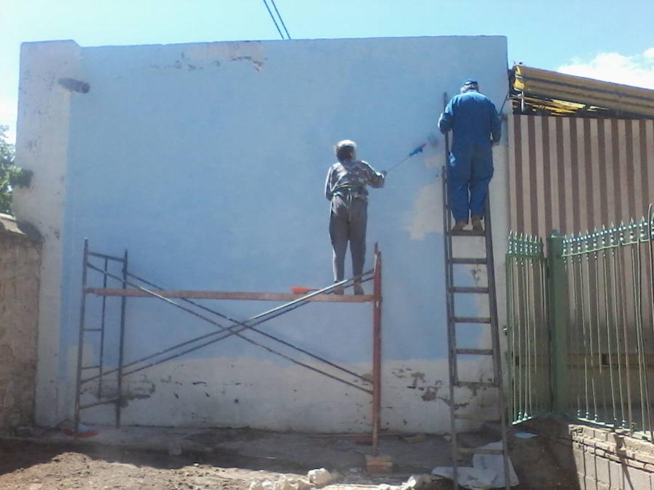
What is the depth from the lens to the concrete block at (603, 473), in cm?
540.2
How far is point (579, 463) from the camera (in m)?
5.715
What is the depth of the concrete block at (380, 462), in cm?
600.4
